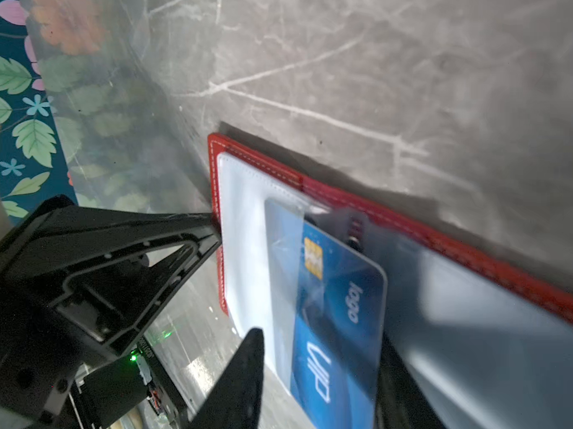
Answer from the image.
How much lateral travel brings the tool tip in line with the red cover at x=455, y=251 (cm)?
Around 3.8 cm right.
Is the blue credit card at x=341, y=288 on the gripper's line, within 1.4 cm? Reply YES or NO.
NO
